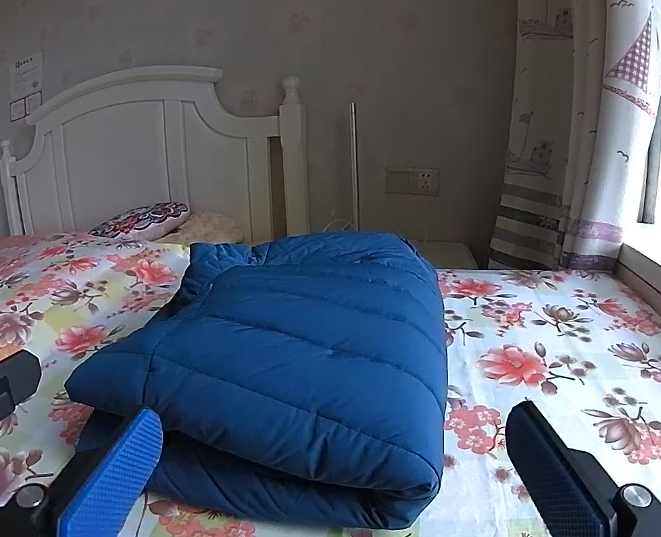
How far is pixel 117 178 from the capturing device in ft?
4.787

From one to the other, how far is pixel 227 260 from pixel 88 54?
1.599 meters

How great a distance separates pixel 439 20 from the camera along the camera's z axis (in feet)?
3.639

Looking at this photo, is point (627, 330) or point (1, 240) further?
point (1, 240)

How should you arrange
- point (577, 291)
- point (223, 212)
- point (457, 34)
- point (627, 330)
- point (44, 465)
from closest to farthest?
1. point (44, 465)
2. point (627, 330)
3. point (577, 291)
4. point (457, 34)
5. point (223, 212)

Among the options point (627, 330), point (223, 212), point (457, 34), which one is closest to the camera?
point (627, 330)

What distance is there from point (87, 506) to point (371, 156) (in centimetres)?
130.3

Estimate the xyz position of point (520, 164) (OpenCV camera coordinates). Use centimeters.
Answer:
(47.2, -26.6, 94.5)

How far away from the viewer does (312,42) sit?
121.6 centimetres

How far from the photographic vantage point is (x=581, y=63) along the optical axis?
623mm

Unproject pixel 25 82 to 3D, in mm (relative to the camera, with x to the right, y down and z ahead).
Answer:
(-1479, -933, 1469)

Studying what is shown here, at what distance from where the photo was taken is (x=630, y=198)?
20.11 inches

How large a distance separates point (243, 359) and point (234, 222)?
47.62 inches

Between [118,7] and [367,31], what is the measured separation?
1.037 metres

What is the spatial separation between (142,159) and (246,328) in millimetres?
1373

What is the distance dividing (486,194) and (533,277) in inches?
26.23

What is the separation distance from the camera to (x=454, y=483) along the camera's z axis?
27.5 cm

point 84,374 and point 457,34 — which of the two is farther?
point 457,34

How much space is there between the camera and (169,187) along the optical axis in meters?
1.425

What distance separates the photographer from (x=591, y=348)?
43.0cm

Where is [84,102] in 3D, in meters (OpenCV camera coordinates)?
(-0.998, -0.692, 1.388)

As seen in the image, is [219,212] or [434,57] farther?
[219,212]

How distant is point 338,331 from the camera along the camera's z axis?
0.298m
